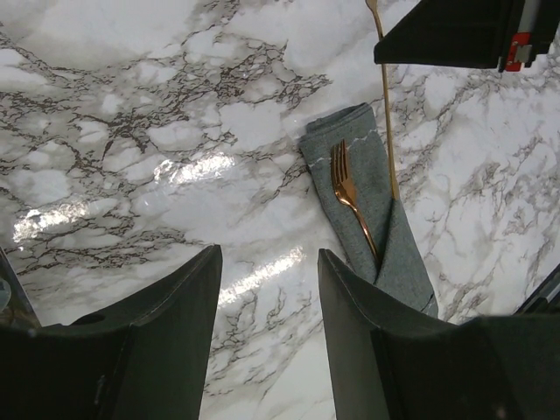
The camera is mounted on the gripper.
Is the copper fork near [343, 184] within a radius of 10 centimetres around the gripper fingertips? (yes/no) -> no
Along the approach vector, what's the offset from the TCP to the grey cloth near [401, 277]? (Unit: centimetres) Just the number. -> 9
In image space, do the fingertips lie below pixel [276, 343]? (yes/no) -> no
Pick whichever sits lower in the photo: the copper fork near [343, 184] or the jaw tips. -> the jaw tips
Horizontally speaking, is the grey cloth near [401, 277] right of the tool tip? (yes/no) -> yes
